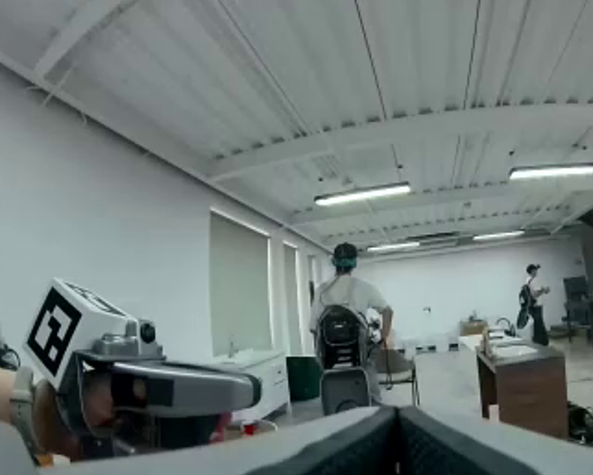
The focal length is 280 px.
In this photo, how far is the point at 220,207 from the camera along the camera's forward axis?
12.258 feet

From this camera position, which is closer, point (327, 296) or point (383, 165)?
point (327, 296)

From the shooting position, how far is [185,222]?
321.4 cm

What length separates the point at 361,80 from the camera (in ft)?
6.898

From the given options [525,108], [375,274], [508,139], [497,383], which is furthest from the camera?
[375,274]

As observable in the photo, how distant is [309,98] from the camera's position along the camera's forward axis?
7.770 ft

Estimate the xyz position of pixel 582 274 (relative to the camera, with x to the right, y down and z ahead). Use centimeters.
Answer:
(486.9, 55.0, 316.9)

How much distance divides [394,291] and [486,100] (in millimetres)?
3360

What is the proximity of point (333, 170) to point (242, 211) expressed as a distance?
143.9 cm

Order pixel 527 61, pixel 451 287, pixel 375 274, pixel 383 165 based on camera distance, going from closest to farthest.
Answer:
pixel 527 61 → pixel 383 165 → pixel 451 287 → pixel 375 274

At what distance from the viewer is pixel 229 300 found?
3.653 metres

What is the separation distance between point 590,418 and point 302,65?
3.541m

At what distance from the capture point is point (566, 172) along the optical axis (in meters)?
2.257

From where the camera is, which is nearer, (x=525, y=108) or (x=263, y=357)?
(x=525, y=108)

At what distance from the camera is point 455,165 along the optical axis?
10.216 feet

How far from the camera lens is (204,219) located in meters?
3.461

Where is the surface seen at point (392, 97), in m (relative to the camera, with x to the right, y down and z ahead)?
(0.755, -1.234, 2.220)

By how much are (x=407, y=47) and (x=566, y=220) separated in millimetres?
4195

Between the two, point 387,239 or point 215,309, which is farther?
point 387,239

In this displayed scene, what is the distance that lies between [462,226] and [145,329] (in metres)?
4.851

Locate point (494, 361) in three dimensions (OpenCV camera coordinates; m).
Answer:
(1.228, 0.806, 1.384)

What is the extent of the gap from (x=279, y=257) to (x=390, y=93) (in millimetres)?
3011

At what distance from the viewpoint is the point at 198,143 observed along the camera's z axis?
2993 mm
